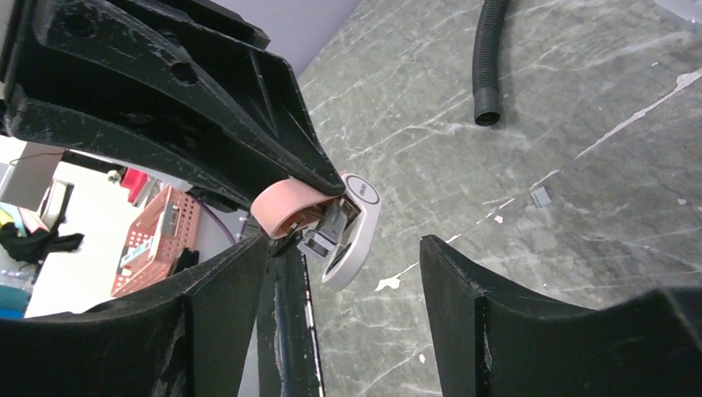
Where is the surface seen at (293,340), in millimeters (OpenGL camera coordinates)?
(-82, -183, -457)

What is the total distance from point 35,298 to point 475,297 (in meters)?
3.049

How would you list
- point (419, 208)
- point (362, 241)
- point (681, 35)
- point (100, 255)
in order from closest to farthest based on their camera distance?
point (362, 241)
point (681, 35)
point (419, 208)
point (100, 255)

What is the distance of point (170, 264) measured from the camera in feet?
2.466

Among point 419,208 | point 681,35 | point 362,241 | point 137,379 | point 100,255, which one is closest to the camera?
point 137,379

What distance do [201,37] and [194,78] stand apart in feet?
0.087

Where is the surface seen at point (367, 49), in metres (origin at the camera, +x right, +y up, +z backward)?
(0.016, 0.238, -0.577)

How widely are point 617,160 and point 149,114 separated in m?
0.305

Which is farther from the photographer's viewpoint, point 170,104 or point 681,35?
point 681,35

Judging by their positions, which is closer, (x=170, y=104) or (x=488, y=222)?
(x=170, y=104)

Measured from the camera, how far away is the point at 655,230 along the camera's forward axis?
23.4cm

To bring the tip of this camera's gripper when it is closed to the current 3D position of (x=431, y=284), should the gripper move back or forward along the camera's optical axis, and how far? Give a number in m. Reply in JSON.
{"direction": "back", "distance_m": 0.025}

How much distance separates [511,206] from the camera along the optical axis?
1.023 feet

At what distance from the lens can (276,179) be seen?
0.182 metres

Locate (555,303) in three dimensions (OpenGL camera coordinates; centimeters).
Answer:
(4.1, -2.2, -7.4)

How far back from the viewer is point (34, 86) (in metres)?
0.132

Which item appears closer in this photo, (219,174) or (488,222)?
(219,174)

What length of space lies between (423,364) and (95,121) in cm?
30.1

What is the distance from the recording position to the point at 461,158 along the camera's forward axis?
1.208 feet

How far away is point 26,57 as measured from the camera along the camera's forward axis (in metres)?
0.125

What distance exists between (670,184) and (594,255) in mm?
66

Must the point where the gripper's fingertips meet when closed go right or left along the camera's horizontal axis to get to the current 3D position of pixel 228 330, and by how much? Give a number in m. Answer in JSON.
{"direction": "left", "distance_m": 0.031}

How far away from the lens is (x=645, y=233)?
23.8cm

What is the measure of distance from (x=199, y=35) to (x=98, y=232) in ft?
9.592

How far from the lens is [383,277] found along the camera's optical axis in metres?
0.388

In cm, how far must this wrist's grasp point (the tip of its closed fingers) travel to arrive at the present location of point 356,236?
0.8

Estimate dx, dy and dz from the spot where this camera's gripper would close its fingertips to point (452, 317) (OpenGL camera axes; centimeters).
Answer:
(3.2, -1.5, 5.0)
